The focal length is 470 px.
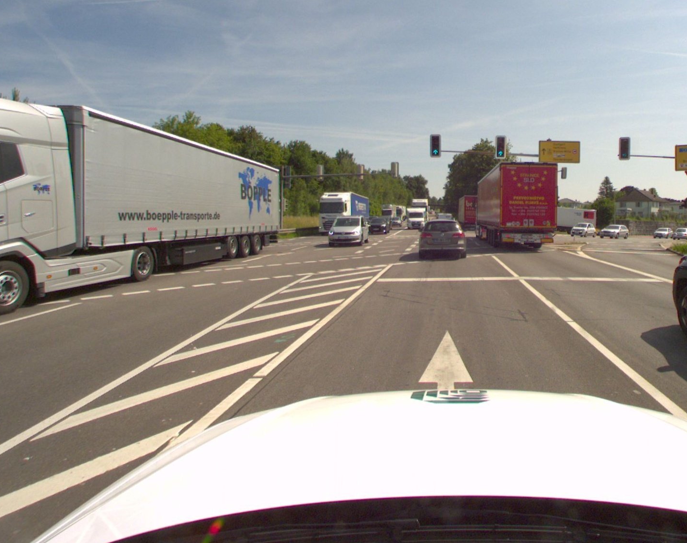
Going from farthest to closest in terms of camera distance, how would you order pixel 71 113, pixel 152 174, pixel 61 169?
pixel 152 174
pixel 71 113
pixel 61 169

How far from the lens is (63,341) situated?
7199 millimetres

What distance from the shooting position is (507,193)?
62.8 feet

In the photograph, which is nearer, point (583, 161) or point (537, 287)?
point (537, 287)

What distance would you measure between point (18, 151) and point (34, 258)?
6.96 feet

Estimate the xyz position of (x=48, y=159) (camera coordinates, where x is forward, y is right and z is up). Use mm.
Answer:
(10319, -5553, 2214)

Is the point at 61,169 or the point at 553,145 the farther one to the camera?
the point at 553,145

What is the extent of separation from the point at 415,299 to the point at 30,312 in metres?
6.80

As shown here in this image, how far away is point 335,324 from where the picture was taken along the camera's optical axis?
7.06 m

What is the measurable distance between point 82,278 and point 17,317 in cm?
206

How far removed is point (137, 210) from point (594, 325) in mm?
11237

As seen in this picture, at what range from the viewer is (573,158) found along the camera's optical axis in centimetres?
2507

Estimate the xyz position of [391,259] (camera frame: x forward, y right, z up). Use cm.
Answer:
(1719, 186, 43)

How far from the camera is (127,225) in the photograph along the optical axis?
42.0ft

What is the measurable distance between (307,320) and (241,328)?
89 centimetres

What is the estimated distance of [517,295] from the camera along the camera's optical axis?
861 cm

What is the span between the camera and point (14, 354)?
676 cm

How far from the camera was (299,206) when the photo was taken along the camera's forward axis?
8158 centimetres

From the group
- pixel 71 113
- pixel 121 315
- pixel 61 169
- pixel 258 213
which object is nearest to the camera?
pixel 121 315

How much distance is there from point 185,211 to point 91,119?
14.1ft

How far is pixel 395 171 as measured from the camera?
37622mm

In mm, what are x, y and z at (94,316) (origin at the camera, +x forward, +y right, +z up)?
(9019, -3995, -669)

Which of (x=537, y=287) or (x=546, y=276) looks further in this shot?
(x=546, y=276)
